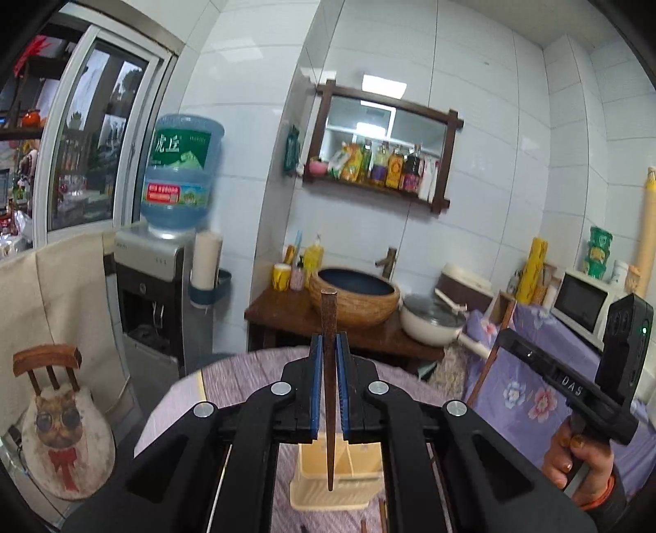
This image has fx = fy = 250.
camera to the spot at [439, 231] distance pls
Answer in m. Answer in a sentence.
The distance from the camera to the spot at [439, 231] is 1.201 m.

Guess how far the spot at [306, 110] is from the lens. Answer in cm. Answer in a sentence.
The spot at [306, 110] has a depth from the camera of 100.2 cm.

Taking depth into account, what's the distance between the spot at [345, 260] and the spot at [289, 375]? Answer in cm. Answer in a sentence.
The vector from the spot at [345, 260] to the spot at [289, 375] has a length of 120.1 cm.

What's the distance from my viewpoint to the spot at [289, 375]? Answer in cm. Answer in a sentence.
Looking through the camera, the spot at [289, 375] is about 8.8 cm away.

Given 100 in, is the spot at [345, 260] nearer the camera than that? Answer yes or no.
Yes.

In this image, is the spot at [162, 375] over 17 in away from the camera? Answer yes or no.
Yes.

